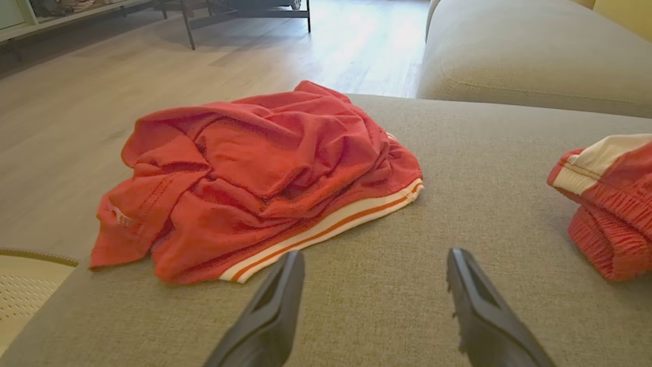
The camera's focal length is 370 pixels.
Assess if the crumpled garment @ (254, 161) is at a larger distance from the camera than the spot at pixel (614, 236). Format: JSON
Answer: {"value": true}
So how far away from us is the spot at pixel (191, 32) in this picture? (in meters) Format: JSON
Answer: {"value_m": 1.89}
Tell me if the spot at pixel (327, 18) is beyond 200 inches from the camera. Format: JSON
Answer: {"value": false}
